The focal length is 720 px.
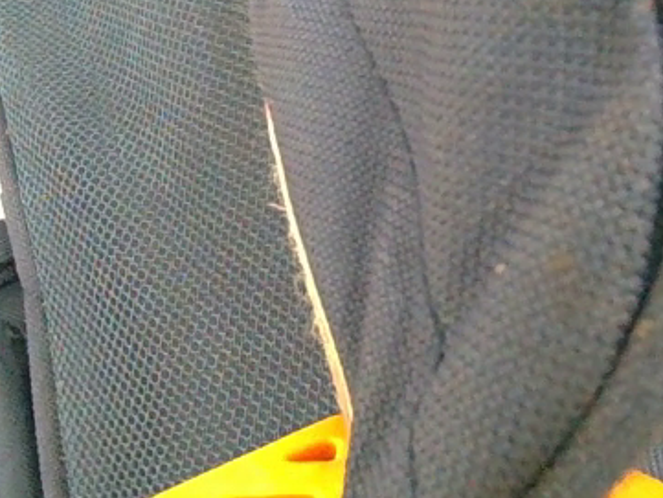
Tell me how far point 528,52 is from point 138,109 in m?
0.103

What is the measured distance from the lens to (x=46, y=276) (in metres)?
0.143

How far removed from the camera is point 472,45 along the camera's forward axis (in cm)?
5.9

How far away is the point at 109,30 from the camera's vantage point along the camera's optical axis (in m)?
0.151

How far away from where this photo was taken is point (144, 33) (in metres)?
0.147

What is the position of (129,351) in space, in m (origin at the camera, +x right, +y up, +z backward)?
(-0.035, -0.018, -0.132)

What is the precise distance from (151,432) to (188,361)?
0.013m

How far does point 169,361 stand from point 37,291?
3.4 centimetres

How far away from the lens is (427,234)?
0.065 meters

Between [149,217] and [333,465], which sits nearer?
[333,465]

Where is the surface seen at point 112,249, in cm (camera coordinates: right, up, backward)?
(-4.0, 0.0, -13.7)

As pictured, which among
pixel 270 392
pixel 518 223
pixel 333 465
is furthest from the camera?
pixel 270 392

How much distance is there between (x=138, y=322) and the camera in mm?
132

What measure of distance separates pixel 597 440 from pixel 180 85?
4.40 inches

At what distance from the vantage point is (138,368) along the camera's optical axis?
13.0 cm

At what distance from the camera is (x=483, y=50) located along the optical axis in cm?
5.8

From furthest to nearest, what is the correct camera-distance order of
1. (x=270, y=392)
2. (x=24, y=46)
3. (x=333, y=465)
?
(x=24, y=46) > (x=270, y=392) > (x=333, y=465)

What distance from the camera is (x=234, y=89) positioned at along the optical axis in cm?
13.6

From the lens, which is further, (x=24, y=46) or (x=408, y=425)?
(x=24, y=46)

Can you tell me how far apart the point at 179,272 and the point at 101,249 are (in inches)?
0.72

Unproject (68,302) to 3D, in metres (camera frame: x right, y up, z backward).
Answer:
(-0.049, -0.010, -0.140)

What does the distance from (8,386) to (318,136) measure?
0.127m

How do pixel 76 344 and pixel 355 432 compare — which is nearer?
pixel 355 432
